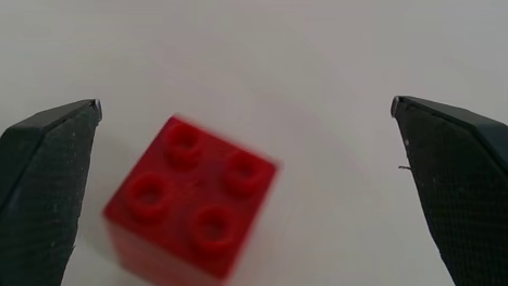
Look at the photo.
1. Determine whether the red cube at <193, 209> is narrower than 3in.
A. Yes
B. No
A
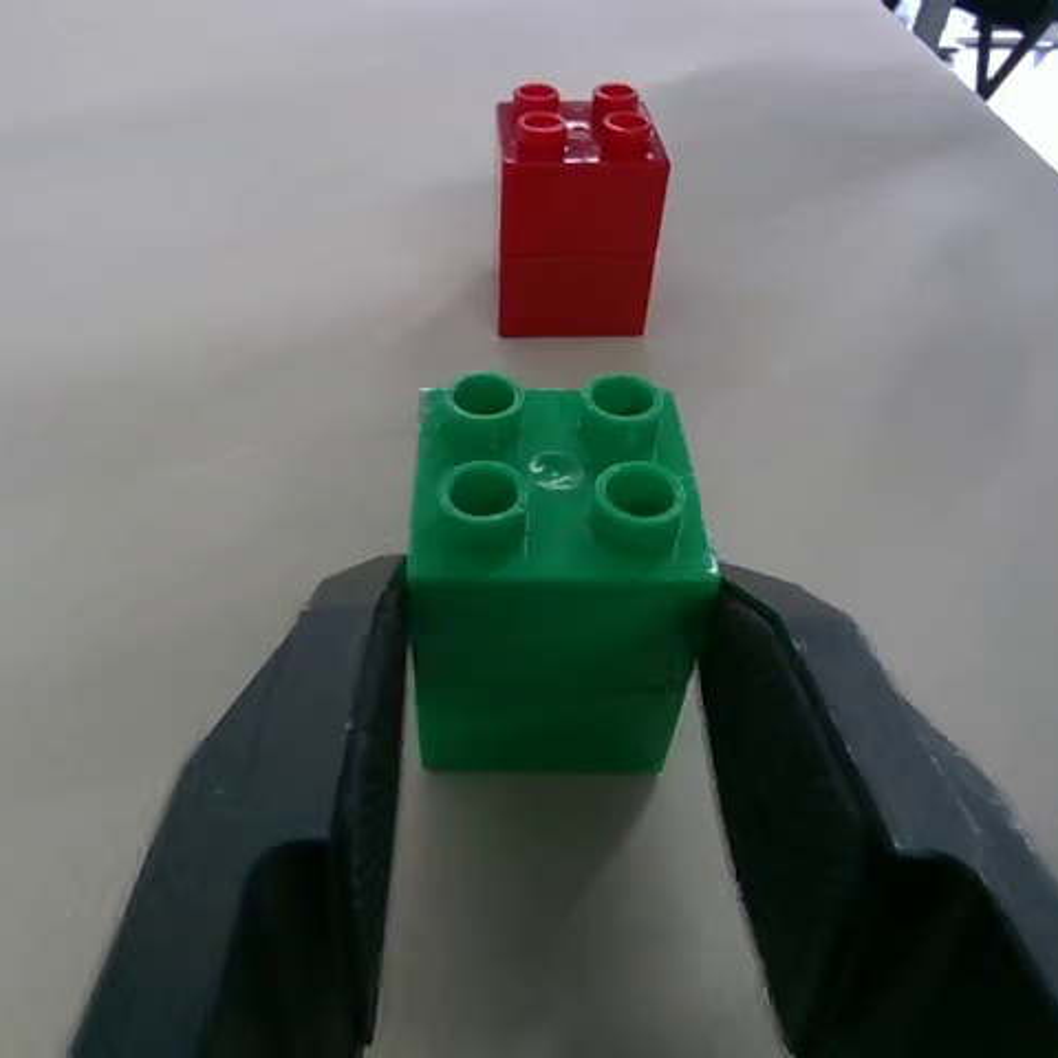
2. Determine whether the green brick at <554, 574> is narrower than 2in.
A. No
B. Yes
B
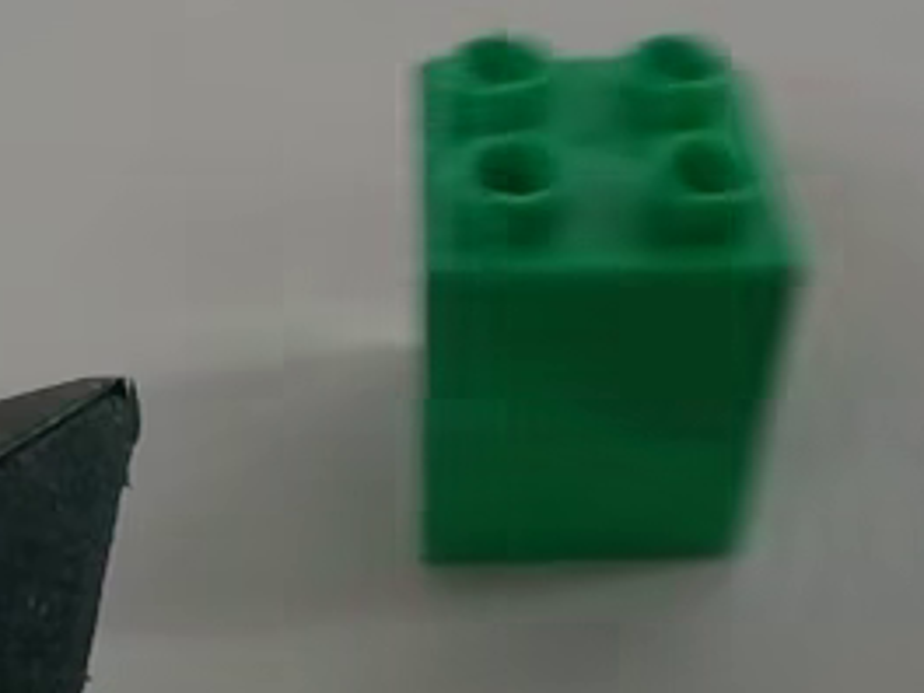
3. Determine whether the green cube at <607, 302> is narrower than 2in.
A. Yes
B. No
A
